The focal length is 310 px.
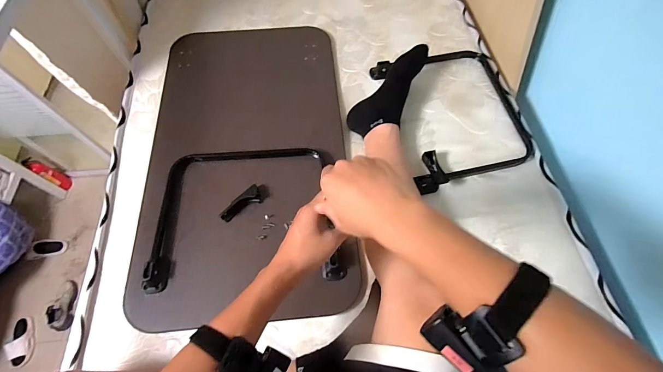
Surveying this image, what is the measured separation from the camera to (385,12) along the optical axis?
0.840 metres

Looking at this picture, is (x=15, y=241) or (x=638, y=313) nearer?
(x=638, y=313)

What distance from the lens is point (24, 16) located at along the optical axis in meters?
0.558

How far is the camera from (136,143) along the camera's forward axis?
2.172 feet

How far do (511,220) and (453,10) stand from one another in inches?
22.33

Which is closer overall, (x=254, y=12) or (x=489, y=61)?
(x=489, y=61)

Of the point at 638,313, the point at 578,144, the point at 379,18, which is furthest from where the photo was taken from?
the point at 379,18

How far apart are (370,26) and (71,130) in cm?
218.6

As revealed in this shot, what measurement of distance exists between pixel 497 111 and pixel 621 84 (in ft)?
0.627

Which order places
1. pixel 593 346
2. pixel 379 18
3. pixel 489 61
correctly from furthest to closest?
pixel 379 18 > pixel 489 61 > pixel 593 346

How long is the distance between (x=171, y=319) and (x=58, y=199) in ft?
8.031

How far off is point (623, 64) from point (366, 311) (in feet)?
1.916

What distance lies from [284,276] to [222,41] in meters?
0.682

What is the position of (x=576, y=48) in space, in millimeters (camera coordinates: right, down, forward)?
(461, -258, 592)

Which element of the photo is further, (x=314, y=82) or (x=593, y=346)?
(x=314, y=82)

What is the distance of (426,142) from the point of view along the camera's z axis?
651 millimetres

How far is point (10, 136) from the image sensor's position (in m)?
2.035

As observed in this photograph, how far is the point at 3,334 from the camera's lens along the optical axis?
1871mm

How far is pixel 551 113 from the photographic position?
2.136 ft

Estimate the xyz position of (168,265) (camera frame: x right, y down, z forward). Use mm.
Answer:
(-282, 138, 544)

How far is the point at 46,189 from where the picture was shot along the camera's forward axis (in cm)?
217.9

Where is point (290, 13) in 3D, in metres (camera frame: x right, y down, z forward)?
(-0.114, -0.475, 0.868)

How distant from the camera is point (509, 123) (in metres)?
0.645
